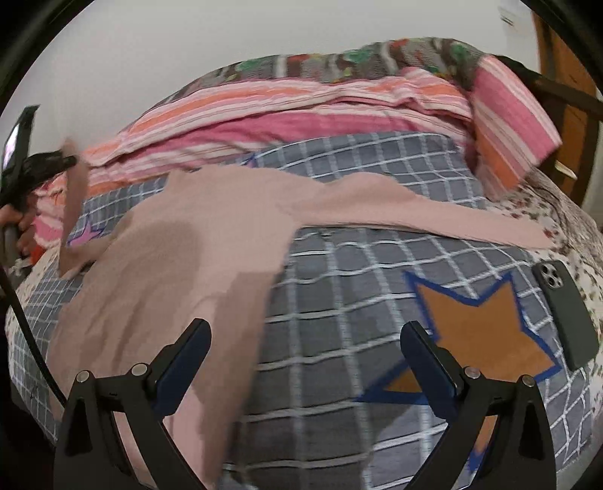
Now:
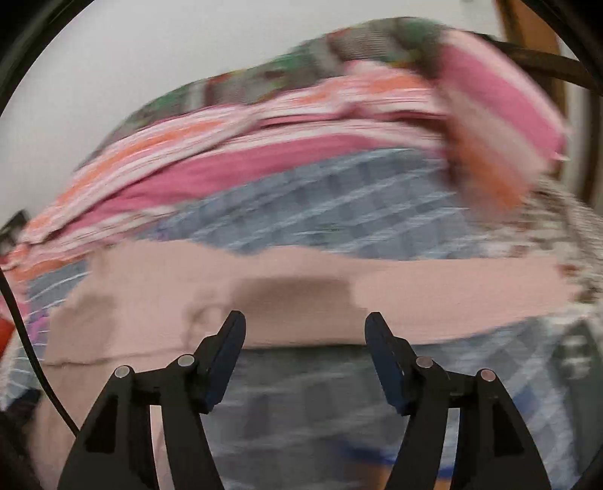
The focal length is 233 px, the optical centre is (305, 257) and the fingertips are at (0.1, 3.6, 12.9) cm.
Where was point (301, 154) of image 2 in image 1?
[370, 125]
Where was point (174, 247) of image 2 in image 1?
[265, 172]
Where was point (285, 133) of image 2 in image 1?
[359, 108]
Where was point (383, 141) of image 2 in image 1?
[425, 128]
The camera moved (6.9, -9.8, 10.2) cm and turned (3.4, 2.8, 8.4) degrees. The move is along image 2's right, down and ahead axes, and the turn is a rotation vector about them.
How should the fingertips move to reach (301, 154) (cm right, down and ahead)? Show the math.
In image 1: (370, 125)
Lens distortion: too large to triangulate
Depth ≈ 28.1 cm
Right of the camera ≈ -0.5 cm
Down from the camera ≈ -13.3 cm
Offset = (right, down, depth) − fingertips = (-0.5, -13.3, 28.1) − (0.1, 3.6, 12.9) = (-0.6, -16.9, 15.2) cm
Between the fingers? no
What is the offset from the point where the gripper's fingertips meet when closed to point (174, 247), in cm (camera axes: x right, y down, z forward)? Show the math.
In image 1: (265, 172)
Lens distortion: too large to triangulate
Depth ≈ 28.7 cm
Right of the camera ≈ -18.2 cm
Down from the camera ≈ -1.3 cm
Offset = (right, down, depth) − fingertips = (-18.2, -1.3, 28.7) − (0.1, 3.6, 12.9) = (-18.3, -4.9, 15.8) cm
Between the fingers? no
